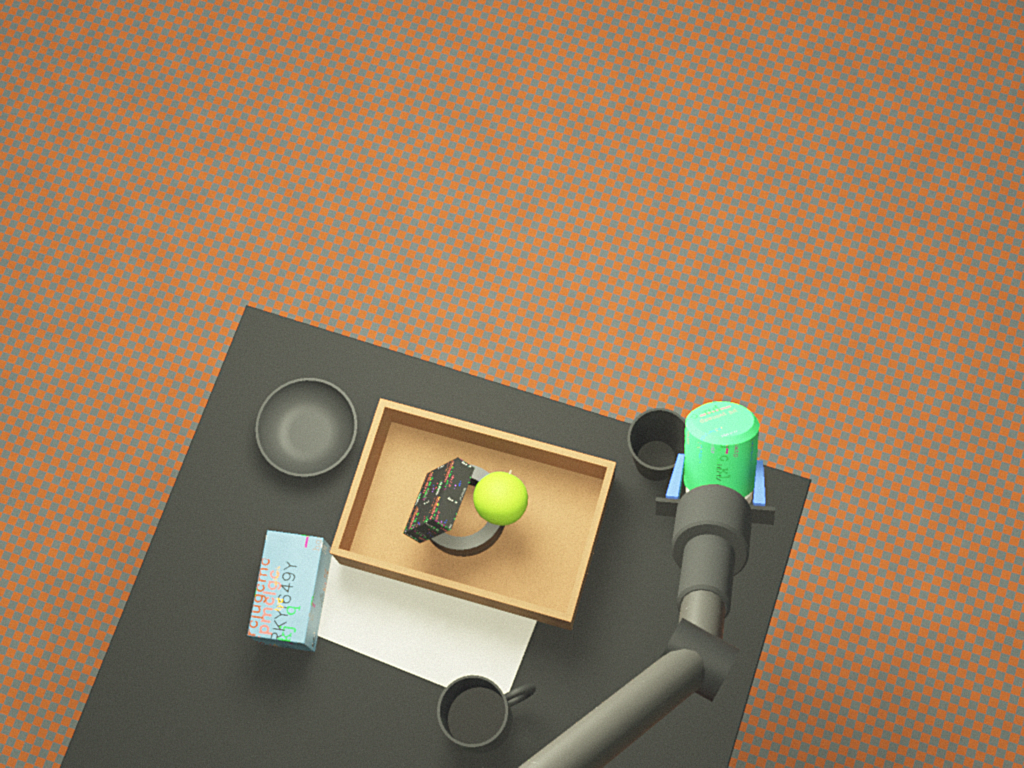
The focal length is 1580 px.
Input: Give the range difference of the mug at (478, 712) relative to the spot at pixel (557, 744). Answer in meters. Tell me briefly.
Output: The mug at (478, 712) sits 0.67 meters further back.
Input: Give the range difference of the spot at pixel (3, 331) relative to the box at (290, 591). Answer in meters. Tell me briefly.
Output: The spot at pixel (3, 331) sits 0.85 meters further back.
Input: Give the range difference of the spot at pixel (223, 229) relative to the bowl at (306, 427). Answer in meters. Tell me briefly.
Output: The spot at pixel (223, 229) sits 0.75 meters further back.
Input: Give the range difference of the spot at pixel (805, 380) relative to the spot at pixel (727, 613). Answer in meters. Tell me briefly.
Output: The spot at pixel (805, 380) sits 1.19 meters further back.
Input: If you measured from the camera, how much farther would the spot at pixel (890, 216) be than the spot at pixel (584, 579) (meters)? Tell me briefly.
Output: Estimated 0.80 meters.
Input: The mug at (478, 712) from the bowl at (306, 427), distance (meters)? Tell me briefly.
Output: About 0.42 meters.
